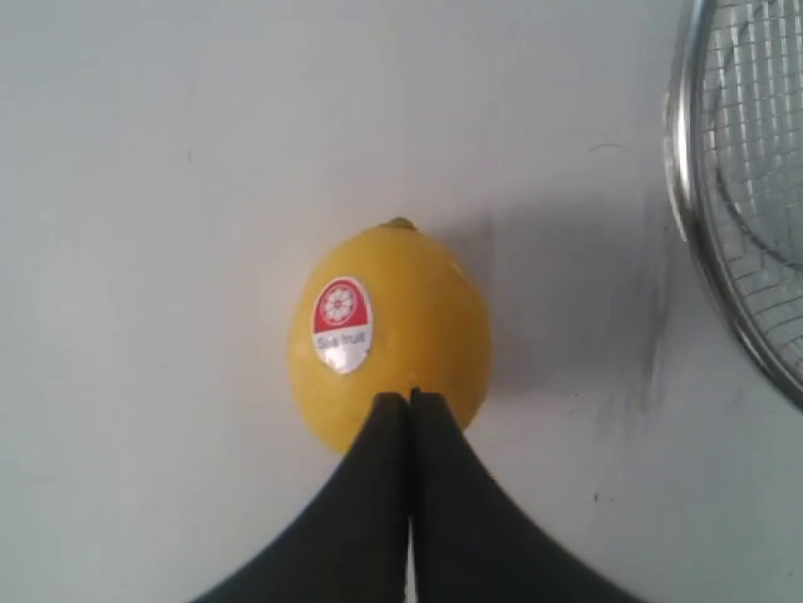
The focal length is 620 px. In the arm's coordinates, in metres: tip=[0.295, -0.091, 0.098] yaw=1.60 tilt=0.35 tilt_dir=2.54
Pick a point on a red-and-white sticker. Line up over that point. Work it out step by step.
Red-and-white sticker: pixel (341, 324)
Where the gripper would land: (380, 396)
Gap right in the picture ≈ -0.009 m
Gap up in the picture ≈ 0.017 m
Picture right, in the arm's axes = (cos(yaw), sin(yaw)) = (cos(1.60), sin(1.60)) = (-0.029, 1.000)
Picture up, in the arm's axes = (-sin(yaw), cos(yaw)) = (-1.000, -0.029)
Move = gap right × picture right + gap up × picture up = -0.009 × (-0.029, 1.000) + 0.017 × (-1.000, -0.029) = (-0.017, -0.009) m
New position = tip + move = (0.295, -0.091) + (-0.017, -0.009) = (0.278, -0.100) m
Distance to move = √((-0.017)² + (-0.009)²) = 0.019 m
Lined up to begin with (within 0.02 m)? 0.019 < 0.02, so yes
